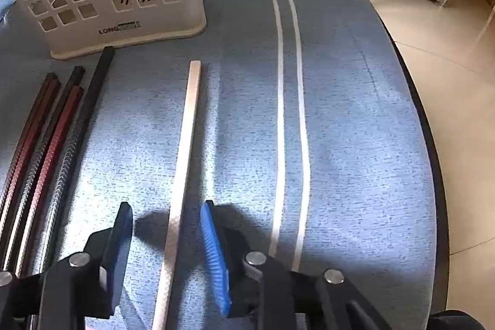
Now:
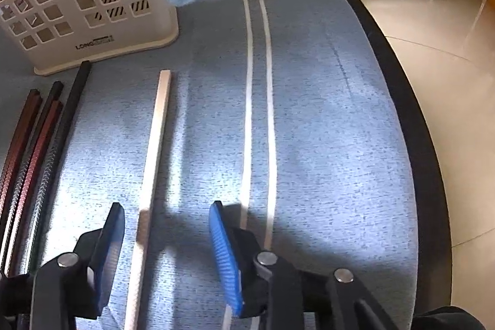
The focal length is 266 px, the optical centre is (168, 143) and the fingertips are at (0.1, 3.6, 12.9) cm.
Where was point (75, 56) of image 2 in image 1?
[97, 40]
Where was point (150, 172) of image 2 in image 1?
[183, 166]
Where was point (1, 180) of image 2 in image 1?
[11, 169]
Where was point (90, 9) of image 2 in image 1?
out of view
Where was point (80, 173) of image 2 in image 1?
[104, 164]
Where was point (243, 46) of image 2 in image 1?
[272, 42]
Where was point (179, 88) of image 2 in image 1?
[210, 80]
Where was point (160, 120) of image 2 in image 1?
[192, 111]
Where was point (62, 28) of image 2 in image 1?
[87, 11]
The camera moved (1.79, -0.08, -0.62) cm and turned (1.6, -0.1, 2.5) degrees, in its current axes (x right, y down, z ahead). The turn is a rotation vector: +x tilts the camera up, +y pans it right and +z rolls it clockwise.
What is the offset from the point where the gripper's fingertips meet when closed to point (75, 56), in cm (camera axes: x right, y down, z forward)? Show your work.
Same point in image 1: (97, 40)
Lens distortion: too large to triangulate
Estimated depth ≈ 20.4 cm
Right of the camera ≈ -7.8 cm
Down from the camera ≈ -7.3 cm
From the fingertips = (right, down, depth) − fingertips = (-7.8, -7.3, 20.4) − (0.1, 3.6, 12.9) = (-7.9, -10.9, 7.5) cm
If I closed now, would that point be between the fingertips? no
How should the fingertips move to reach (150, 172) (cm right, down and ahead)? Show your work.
Same point in image 1: (183, 166)
Lens distortion: small
Without the rotation = (183, 166) rotated by (-1.6, 0.1, -2.5) degrees = (185, 173)
Disparity in x = 185 − 150 = 35 px
Pixels from centre = 185 − 168 = 17 px
Depth = (focal length × move right − pixels from centre × move ahead) ÷ disparity = (266 × 1.79 − 17 × (-0.62)) ÷ 35 = (476.14 − (-10.54)) ÷ 35 = 486.68 ÷ 35 = 13.9 cm
Right of the camera = (x − centre x) × depth ÷ focal length = (150 − 168) × 13.9 ÷ 266 = -0.9 cm
Down from the camera = (y − centre y) × depth ÷ focal length = (172 − 143) × 13.9 ÷ 266 = 1.5 cm
From the fingertips = (right, down, depth) − fingertips = (-0.9, 1.5, 13.9) − (0.1, 3.6, 12.9) = (-1.0, -2.1, 1.0) cm
If I closed now, would that point be between the fingertips? maybe
